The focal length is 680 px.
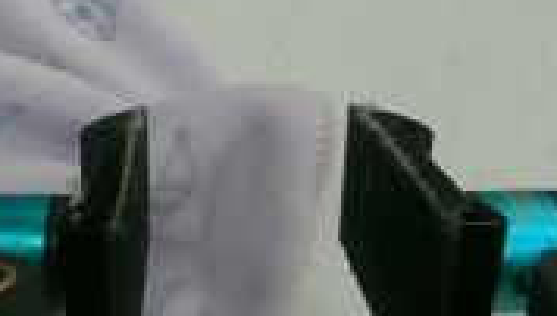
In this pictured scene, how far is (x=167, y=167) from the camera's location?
0.465ft

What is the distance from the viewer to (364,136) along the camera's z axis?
10.3cm

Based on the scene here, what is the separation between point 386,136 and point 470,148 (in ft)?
0.438

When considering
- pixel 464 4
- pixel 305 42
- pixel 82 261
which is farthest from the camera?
pixel 464 4

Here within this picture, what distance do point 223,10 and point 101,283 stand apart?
18.8 centimetres

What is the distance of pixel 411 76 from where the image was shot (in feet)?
0.791

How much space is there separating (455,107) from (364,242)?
143 mm

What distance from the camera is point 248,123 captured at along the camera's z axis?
0.476ft

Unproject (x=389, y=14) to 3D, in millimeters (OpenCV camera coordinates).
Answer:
(40, -54, 261)

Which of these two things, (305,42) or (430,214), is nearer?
(430,214)

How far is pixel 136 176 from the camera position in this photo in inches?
3.43

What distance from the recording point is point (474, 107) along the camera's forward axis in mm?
236

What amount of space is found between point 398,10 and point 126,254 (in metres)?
0.208

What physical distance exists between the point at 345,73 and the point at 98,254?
0.174 meters

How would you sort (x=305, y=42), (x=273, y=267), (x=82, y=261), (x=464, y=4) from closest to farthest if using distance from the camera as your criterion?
(x=82, y=261)
(x=273, y=267)
(x=305, y=42)
(x=464, y=4)

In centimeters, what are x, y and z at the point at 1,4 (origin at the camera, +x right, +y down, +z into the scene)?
(-8.2, -4.5, 19.0)

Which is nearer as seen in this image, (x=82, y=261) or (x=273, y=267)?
(x=82, y=261)

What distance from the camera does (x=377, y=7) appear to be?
26.3 centimetres

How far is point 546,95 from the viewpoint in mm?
246

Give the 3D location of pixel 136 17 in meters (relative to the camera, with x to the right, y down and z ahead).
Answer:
(-0.045, -0.044, 0.208)

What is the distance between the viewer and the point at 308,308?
179mm

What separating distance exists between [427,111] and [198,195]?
0.111 m
